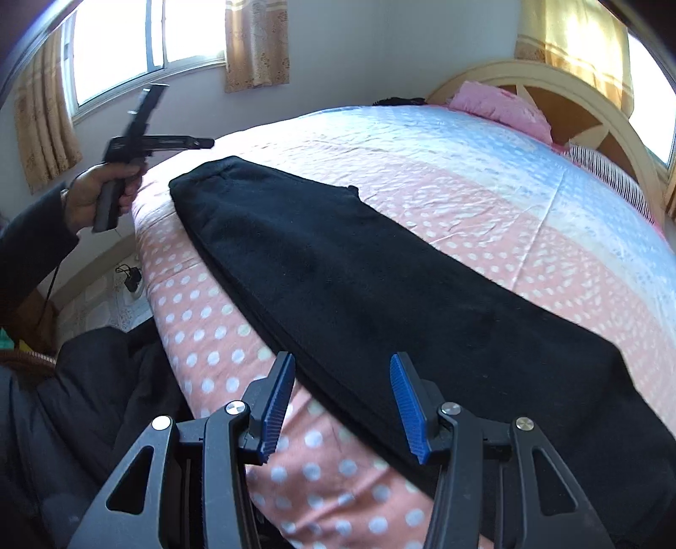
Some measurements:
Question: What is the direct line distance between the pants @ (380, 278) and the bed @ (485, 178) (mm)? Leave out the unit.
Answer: 341

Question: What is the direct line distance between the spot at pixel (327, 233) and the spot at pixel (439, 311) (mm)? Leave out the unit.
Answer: 121

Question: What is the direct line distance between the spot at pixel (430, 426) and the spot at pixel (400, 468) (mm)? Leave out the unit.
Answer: 72

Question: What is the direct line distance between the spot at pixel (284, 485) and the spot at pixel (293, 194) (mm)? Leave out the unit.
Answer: 283

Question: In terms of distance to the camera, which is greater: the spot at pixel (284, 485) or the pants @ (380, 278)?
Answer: pants @ (380, 278)

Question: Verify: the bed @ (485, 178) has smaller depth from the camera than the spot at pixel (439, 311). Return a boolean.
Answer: false

